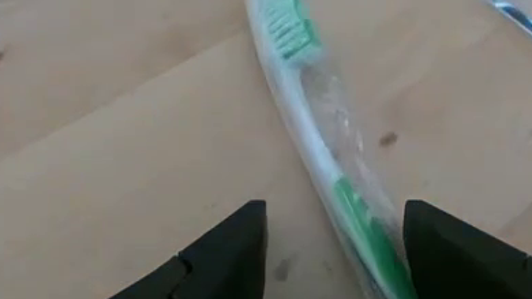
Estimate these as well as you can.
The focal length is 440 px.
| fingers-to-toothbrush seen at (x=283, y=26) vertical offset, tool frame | up by 0.04 m |
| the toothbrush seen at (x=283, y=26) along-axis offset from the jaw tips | 0.04 m |
